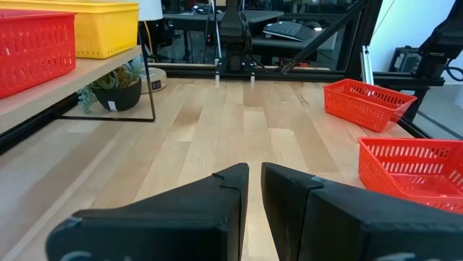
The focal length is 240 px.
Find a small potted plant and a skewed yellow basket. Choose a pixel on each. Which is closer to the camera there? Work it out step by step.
Small potted plant: at (116, 89), depth ~ 49.2 cm
Skewed yellow basket: at (106, 19), depth ~ 29.6 cm
Compare the depths: 29.6 < 49.2
Closer to the camera: skewed yellow basket
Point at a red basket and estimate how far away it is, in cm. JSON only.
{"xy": [37, 46], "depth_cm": 20.5}
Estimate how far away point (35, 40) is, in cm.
20.3
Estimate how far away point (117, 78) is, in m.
0.48
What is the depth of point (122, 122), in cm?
48.9
